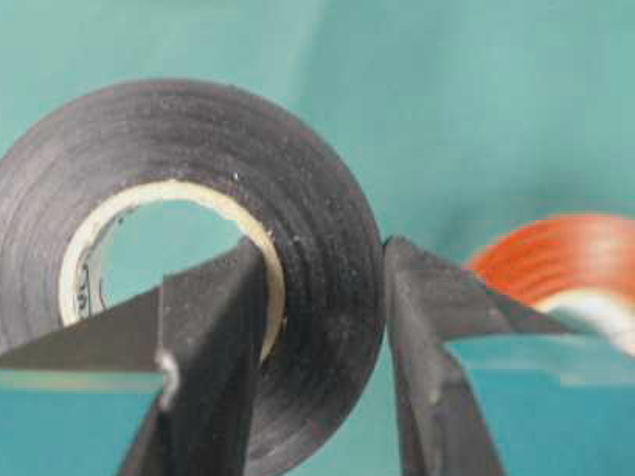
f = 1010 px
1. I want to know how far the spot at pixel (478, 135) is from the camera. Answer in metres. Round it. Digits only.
0.27
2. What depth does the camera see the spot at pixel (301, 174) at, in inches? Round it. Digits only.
6
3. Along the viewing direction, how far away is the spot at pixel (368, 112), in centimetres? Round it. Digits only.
27
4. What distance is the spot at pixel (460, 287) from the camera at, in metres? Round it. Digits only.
0.12
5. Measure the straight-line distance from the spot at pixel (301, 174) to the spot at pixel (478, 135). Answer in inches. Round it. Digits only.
5
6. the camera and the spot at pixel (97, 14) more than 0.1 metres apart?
Yes.
